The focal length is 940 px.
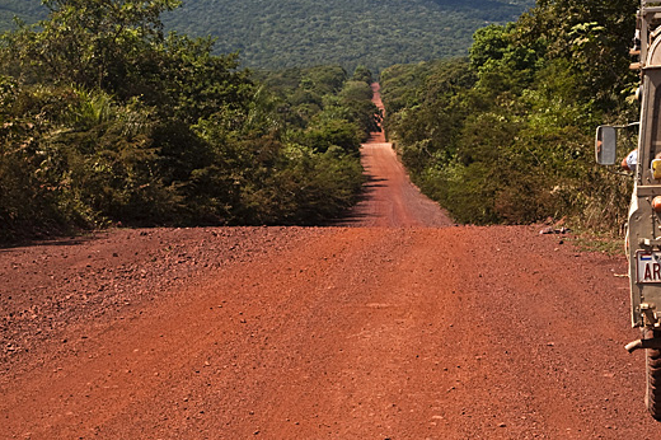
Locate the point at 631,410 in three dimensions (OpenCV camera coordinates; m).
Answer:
(2.11, 1.33, 6.46)

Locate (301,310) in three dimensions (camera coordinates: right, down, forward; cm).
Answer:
(-30, 98, 1016)

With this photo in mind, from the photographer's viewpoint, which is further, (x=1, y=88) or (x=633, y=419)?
(x=1, y=88)

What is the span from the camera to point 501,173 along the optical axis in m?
24.6

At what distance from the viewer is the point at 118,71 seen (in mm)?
31091

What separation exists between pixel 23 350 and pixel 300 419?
11.0 ft

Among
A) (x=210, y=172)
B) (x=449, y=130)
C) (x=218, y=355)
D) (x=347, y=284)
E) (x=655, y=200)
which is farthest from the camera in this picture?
(x=449, y=130)

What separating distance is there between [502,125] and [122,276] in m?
19.7

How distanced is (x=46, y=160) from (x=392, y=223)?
1914cm

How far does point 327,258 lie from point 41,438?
7923 millimetres

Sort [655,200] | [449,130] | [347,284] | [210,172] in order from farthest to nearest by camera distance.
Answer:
[449,130] → [210,172] → [347,284] → [655,200]

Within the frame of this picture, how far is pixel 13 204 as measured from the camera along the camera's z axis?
1689cm

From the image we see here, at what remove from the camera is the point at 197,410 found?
6772 mm

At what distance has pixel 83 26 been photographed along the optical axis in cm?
3220

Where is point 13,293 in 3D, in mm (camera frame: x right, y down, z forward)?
(-3690, 855, 11303)

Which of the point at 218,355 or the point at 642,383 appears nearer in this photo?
the point at 642,383

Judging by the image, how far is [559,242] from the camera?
15.4 meters

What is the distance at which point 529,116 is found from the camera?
92.8 ft

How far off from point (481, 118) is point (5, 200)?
21363 mm

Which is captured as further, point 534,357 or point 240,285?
point 240,285

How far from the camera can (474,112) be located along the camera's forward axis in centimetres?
4333

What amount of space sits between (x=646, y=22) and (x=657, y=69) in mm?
841

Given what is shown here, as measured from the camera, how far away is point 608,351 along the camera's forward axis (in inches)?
319
